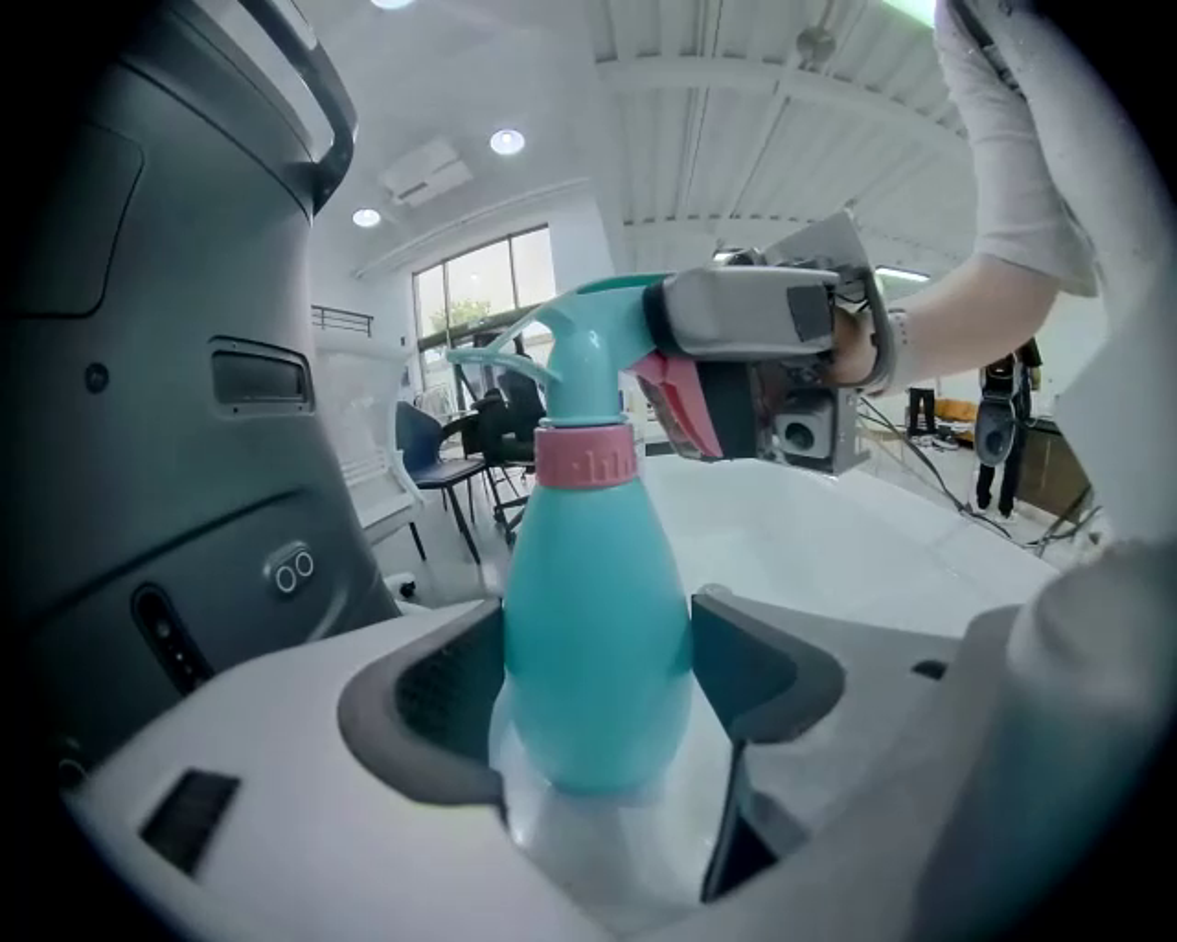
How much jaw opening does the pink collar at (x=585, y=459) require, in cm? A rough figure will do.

About 2 cm

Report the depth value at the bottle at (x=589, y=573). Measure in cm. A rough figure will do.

About 9 cm

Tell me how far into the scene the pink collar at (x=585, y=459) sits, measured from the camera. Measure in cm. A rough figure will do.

About 9 cm

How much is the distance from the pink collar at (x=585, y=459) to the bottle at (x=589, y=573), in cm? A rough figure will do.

About 4 cm

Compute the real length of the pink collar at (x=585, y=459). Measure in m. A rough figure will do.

About 0.03 m

